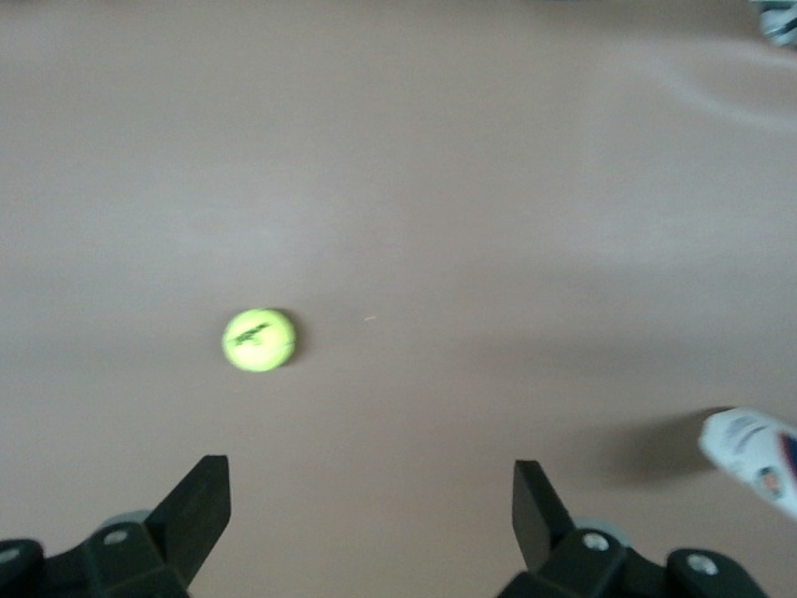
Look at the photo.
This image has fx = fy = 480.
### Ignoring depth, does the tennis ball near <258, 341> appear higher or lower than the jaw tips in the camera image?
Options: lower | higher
higher

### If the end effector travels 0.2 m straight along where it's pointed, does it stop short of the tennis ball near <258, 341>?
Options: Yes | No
Yes

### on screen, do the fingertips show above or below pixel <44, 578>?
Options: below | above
above

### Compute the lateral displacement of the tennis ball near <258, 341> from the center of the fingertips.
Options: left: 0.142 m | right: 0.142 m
left: 0.142 m

